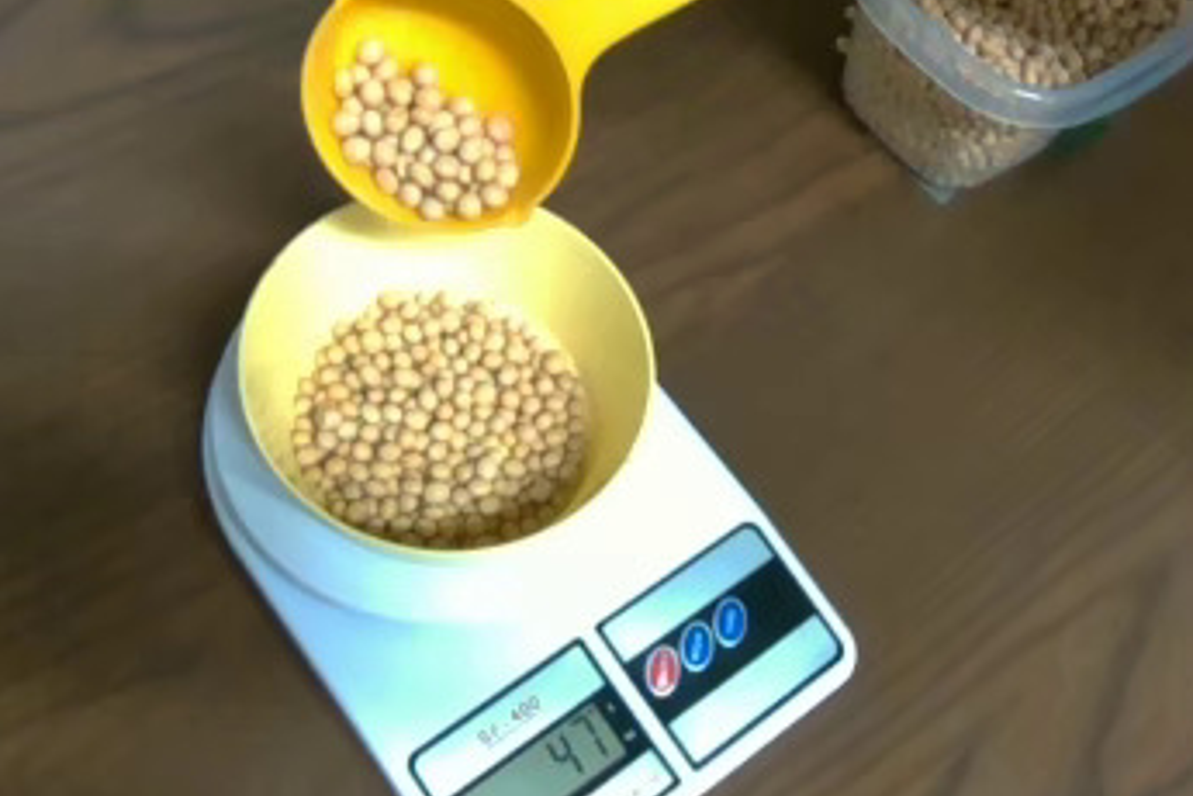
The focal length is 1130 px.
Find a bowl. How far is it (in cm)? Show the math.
Position in the image: (534, 268)
Edges: (239, 381), (650, 388)
Size in the image = √((650 − 239)² + (388 − 381)²) = 411 px
Actual size ≈ 12.0 cm
Distance = focal length × actual size ÷ size in the image = 1130 × 12.0 ÷ 411 = 33.0 cm
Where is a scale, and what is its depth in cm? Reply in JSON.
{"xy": [565, 680], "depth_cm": 35.5}
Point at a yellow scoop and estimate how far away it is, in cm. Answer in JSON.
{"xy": [447, 5], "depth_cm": 25.4}
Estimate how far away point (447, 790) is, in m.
0.338
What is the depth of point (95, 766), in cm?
34.8
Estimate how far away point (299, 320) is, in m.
0.345
